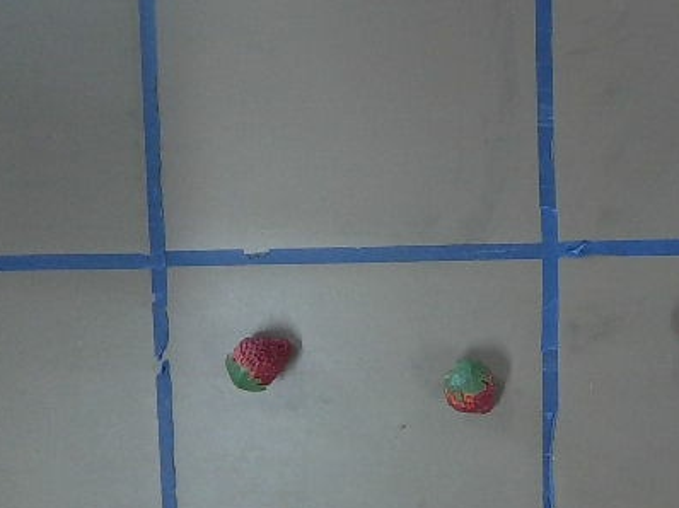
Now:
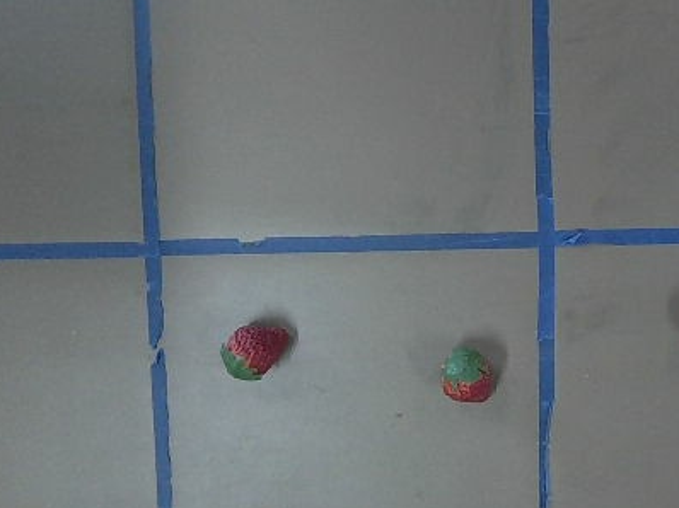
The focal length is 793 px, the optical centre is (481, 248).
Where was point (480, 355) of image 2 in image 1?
[483, 366]
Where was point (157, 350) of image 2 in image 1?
[162, 360]
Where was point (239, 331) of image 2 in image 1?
[244, 342]
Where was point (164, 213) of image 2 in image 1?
[169, 225]
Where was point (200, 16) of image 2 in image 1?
[206, 29]
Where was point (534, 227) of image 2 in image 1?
[538, 238]
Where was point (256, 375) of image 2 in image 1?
[261, 386]
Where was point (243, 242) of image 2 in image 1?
[247, 254]
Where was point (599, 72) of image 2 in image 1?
[602, 84]
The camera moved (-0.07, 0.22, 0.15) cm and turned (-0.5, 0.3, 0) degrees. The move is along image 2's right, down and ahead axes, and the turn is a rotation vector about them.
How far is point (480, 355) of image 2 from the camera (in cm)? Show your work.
In image 1: (483, 366)
Lens distortion: small
Corrected for the turn = (483, 366) rotated by (0.5, -0.3, 0) degrees = (479, 359)
Disparity in y = 359 - 355 = 4 px, too small to triangulate
Depth ≈ 48.2 cm
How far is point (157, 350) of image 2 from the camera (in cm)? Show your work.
In image 1: (162, 360)
Lens distortion: small
Corrected for the turn = (162, 360) rotated by (0.5, -0.3, 0) degrees = (158, 353)
Disparity in y = 353 - 350 = 3 px, too small to triangulate
Depth ≈ 49.5 cm
